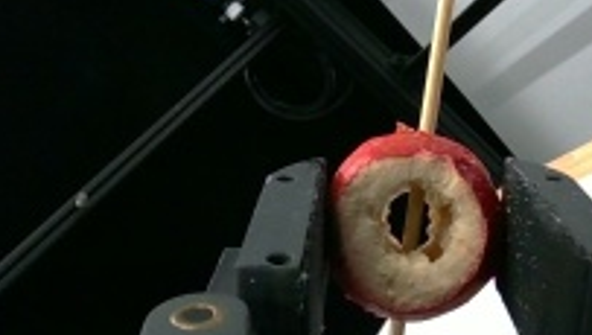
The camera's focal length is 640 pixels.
In this image, the depth of the cored red fruit @ x=392, y=272 is roughly 0.3 feet.
Along the camera's viewing axis, the surface at x=33, y=88 is 4.4 feet out.
The real-world distance between the surface at x=33, y=88 and the cored red fruit @ x=392, y=272 is approximately 4.4 feet.
